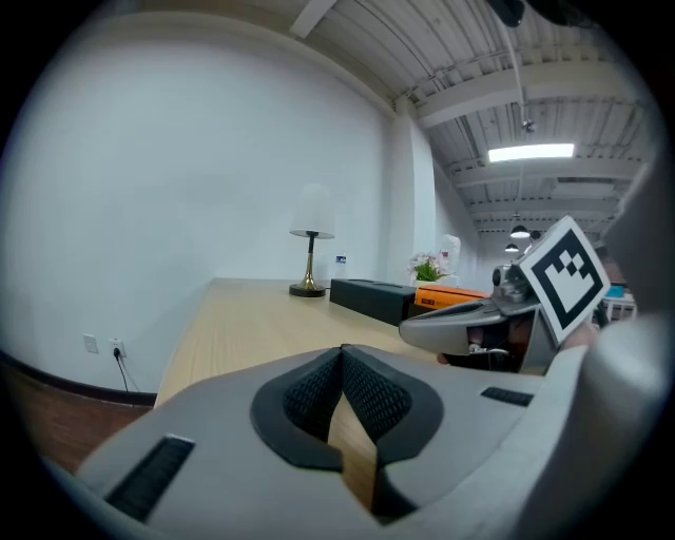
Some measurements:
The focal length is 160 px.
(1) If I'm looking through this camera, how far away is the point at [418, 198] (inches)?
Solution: From the lens, the point at [418, 198] is about 48.1 inches away.
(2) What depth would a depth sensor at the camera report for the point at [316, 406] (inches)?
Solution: The z-distance from the camera to the point at [316, 406] is 2.9 inches.
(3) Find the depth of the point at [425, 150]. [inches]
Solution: The photo places the point at [425, 150] at a depth of 51.7 inches.
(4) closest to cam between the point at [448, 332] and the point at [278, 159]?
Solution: Of the point at [448, 332] and the point at [278, 159], nearest the camera position is the point at [448, 332].
